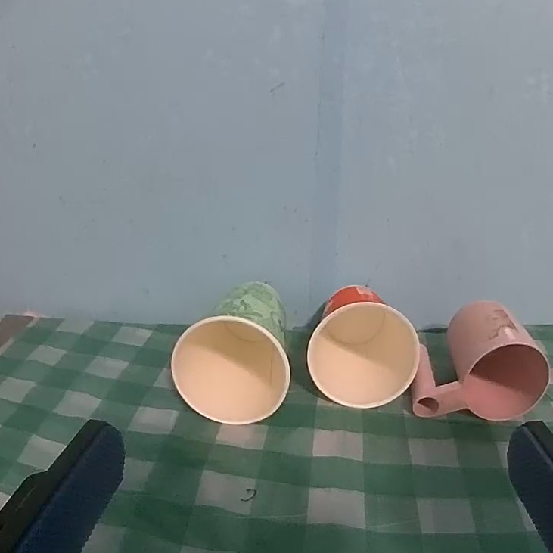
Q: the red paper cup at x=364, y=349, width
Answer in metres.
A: 0.087 metres
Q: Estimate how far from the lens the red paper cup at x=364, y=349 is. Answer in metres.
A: 0.399 metres
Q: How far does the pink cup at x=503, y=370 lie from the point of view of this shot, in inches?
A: 14.5 inches
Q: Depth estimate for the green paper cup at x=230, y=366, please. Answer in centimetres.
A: 37.6 centimetres
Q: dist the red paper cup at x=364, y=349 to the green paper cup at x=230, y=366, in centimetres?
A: 11.5 centimetres
